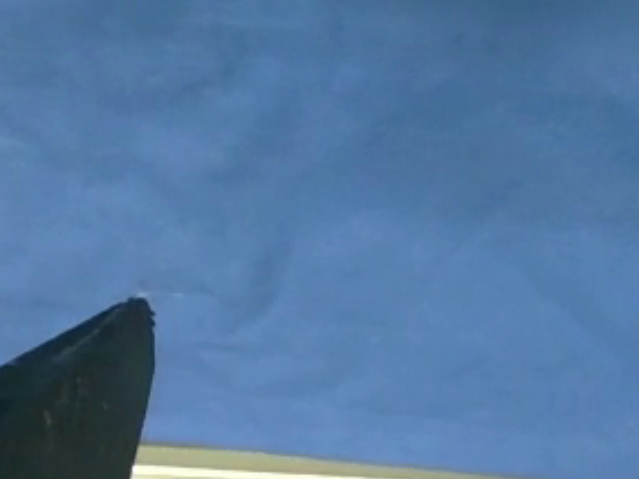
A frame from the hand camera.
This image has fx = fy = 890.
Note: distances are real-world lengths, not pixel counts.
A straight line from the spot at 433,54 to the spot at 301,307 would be 4 in long.
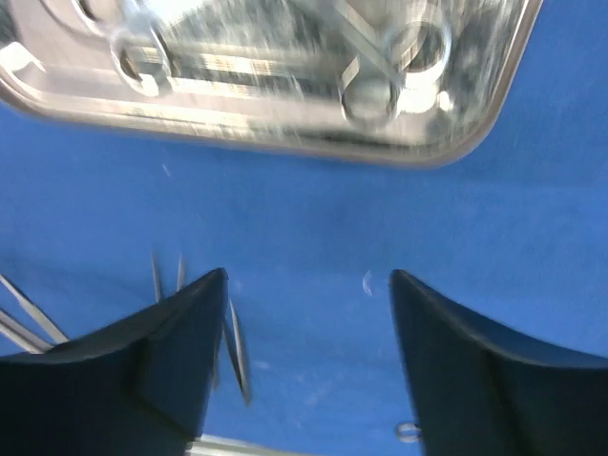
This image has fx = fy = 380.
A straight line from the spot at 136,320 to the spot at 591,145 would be 8 in long.
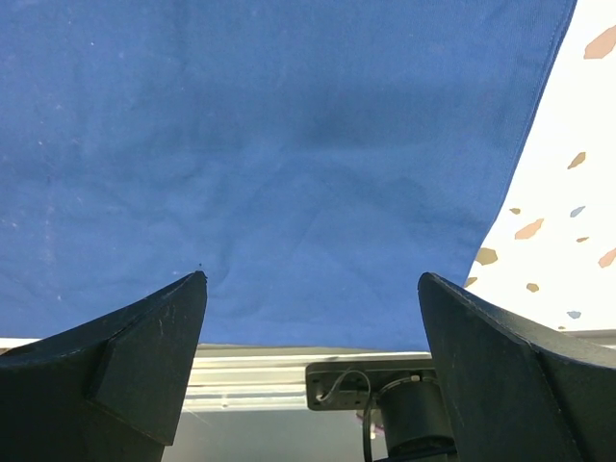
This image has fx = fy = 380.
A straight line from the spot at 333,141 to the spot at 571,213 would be 7 in long.
